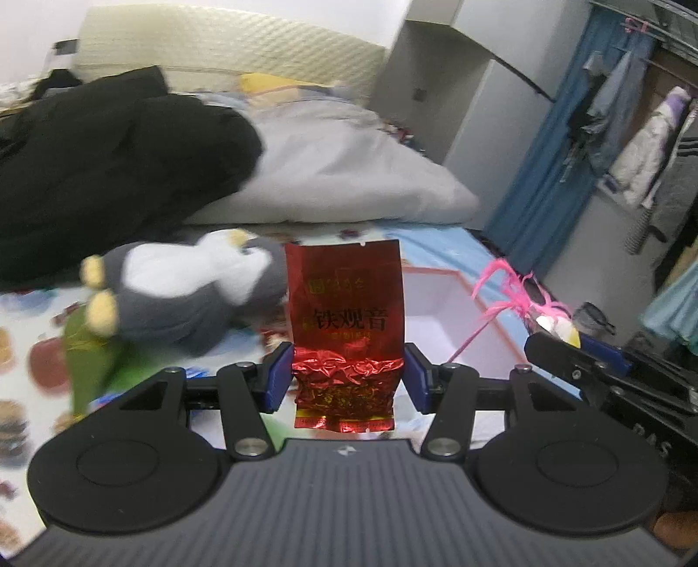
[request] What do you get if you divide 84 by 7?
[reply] Dividing 84 by 7 gives 12.
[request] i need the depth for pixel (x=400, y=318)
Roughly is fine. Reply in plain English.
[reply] Relative to the camera, pixel (x=400, y=318) sits at a depth of 0.14 meters.
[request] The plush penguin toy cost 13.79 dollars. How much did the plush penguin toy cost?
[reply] 13.79 dollars
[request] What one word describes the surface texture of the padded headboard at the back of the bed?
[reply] Quilted
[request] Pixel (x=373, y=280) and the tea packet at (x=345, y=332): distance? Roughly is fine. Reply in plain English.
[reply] Pixel (x=373, y=280) and the tea packet at (x=345, y=332) sit about 0.03 meters from each other.
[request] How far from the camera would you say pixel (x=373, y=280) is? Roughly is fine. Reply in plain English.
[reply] Measured from the camera, pixel (x=373, y=280) is 0.14 meters away.
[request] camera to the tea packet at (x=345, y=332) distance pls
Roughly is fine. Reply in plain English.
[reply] In camera coordinates, the tea packet at (x=345, y=332) has a depth of 0.14 meters.
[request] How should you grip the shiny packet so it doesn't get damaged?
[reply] Gently, without crushing or tearing it
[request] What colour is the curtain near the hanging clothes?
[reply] Blue
